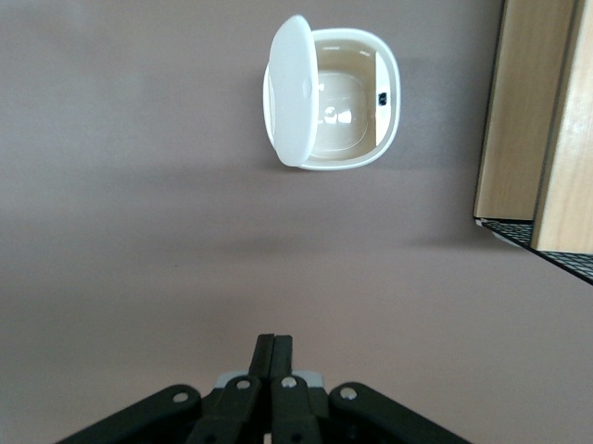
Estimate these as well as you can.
Relative to the camera, the trash can at (x=335, y=101) sits at a depth of 464mm.
Between the spot at (x=99, y=134) and the spot at (x=248, y=389), the distance is 515mm.
Checking the spot at (x=248, y=389) against the spot at (x=99, y=134), the one with less depth is the spot at (x=248, y=389).
Measured point to point, the trash can at (x=335, y=101) and the spot at (x=114, y=43) are 310mm apart.
Looking through the camera, the spot at (x=234, y=229) is about 519mm away.
The distance between the camera and the spot at (x=551, y=37) comes out to 417mm.
Of the spot at (x=114, y=43) and the spot at (x=171, y=302), the more distant from the viewpoint is the spot at (x=171, y=302).
